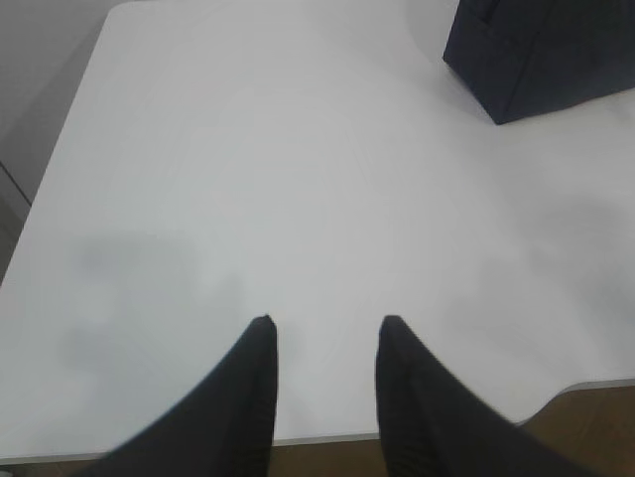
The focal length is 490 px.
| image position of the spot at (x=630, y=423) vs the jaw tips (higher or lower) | lower |
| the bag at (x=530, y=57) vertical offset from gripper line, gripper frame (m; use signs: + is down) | -0.055 |
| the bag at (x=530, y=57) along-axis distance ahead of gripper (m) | 0.387 |
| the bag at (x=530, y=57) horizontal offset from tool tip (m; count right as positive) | 0.194 |
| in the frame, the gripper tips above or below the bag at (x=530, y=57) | below |
